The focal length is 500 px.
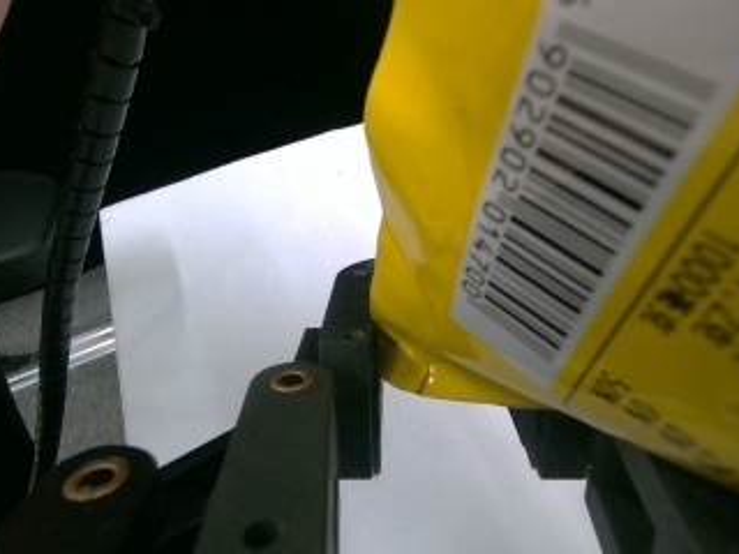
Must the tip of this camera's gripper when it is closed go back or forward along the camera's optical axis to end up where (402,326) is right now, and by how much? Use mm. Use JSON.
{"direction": "back", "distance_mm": 29}

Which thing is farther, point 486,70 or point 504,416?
point 504,416

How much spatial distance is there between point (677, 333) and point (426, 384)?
0.044m

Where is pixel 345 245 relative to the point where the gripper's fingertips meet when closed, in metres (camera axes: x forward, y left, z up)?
(0.196, 0.030, 0.025)

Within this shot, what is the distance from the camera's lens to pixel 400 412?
0.224m

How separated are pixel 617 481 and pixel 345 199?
0.929 feet

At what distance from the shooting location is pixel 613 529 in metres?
0.070

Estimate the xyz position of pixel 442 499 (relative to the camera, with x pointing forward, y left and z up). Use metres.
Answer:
(0.194, -0.029, -0.087)

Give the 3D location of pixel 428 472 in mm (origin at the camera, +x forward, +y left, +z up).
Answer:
(203, -24, -79)

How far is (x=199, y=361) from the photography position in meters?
0.263

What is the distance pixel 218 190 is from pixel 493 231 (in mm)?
335

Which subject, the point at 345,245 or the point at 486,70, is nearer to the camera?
the point at 486,70

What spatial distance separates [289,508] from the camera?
54mm

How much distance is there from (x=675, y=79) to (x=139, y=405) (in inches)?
10.32

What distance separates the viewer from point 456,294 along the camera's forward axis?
2.76 inches

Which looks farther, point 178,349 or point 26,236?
point 178,349

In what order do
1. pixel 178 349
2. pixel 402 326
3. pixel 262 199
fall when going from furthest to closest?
pixel 262 199, pixel 178 349, pixel 402 326

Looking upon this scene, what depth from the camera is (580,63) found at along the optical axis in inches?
1.82

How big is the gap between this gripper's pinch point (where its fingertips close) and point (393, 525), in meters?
0.119

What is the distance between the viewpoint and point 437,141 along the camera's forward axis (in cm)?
6.3

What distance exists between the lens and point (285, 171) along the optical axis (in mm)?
371

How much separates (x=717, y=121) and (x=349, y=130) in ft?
1.239

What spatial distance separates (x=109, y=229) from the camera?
1.156 feet

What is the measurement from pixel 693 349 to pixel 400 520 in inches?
6.62

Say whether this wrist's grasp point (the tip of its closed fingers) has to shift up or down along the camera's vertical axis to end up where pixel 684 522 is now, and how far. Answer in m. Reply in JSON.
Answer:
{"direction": "down", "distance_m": 0.020}

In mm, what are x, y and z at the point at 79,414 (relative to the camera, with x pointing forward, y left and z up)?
(1088, 606, -288)

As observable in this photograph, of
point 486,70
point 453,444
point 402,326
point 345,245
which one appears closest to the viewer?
point 486,70
